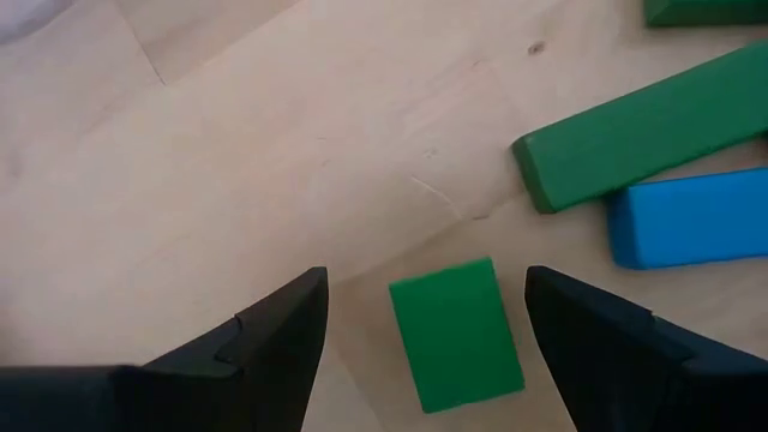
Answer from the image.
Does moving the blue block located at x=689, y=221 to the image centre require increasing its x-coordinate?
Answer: no
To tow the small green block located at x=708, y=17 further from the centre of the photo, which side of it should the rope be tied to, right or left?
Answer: right
